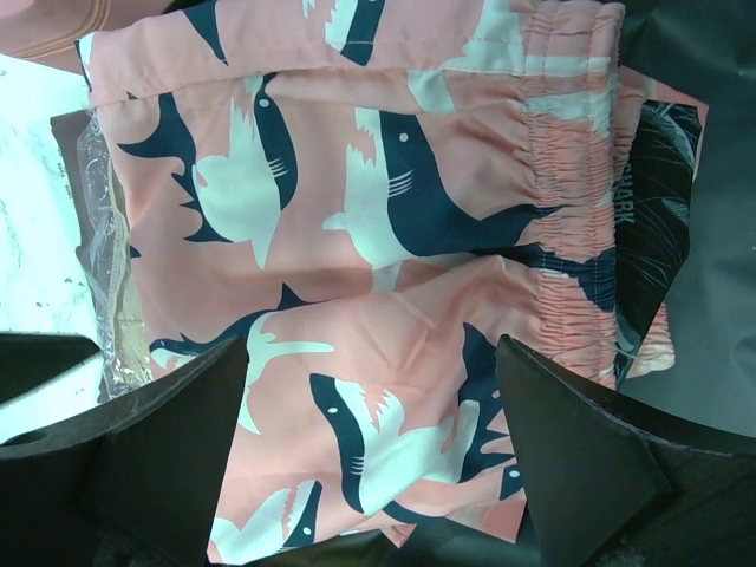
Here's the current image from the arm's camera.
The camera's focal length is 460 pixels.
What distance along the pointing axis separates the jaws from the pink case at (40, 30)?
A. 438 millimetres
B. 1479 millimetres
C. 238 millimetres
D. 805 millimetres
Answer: C.
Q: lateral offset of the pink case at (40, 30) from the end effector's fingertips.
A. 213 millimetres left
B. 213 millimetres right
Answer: A.
